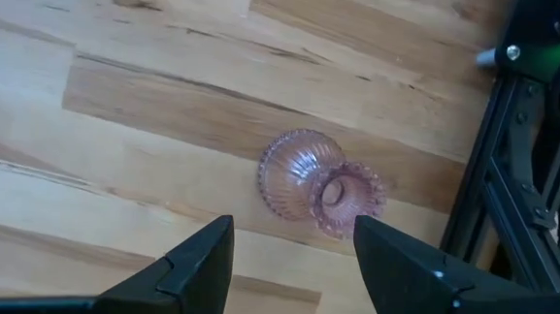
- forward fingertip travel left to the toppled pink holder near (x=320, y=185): 6 centimeters
